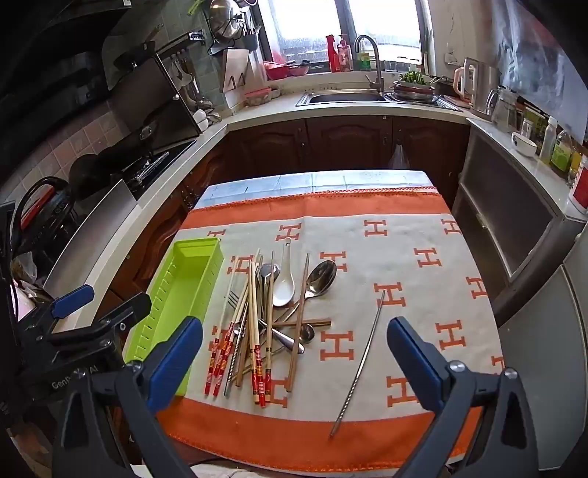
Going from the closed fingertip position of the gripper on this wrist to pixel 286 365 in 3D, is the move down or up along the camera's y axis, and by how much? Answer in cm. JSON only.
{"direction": "down", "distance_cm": 11.7}

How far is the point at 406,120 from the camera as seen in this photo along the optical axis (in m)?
0.72

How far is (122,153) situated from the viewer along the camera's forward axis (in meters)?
0.53

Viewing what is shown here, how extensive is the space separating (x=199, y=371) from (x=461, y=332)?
0.40 m

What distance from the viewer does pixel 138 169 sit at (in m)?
0.67

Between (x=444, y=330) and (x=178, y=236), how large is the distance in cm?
59.8

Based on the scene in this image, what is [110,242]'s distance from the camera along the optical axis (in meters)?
0.41

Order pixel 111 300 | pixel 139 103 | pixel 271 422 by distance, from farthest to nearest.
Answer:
1. pixel 139 103
2. pixel 111 300
3. pixel 271 422

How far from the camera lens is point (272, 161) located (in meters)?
0.97

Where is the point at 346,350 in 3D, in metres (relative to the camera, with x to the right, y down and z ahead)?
(0.070, 0.132, 0.282)

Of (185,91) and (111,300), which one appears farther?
(185,91)

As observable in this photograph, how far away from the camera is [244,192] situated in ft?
1.95

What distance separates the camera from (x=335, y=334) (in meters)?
0.30

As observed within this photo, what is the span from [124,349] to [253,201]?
0.46 m

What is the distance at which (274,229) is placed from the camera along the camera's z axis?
465 mm

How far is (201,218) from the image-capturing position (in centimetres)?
54.5

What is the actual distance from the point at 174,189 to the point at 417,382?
720mm

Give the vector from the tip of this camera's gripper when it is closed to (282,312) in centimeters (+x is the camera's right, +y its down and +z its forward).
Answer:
(-2.0, 5.4, 20.9)

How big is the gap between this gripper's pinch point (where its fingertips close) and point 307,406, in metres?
0.19

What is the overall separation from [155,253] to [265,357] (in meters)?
0.46

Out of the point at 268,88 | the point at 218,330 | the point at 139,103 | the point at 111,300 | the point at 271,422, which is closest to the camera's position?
the point at 271,422

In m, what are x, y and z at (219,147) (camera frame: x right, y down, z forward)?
(-0.315, -0.445, 0.829)

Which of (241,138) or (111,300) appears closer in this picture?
(111,300)

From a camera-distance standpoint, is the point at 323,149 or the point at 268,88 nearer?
the point at 323,149

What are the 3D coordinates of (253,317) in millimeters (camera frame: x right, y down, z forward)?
(-62, 96, 324)

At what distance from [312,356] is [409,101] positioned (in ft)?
3.54

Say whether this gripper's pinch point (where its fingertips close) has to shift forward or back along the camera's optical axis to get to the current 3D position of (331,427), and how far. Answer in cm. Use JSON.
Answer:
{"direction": "forward", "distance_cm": 8.5}
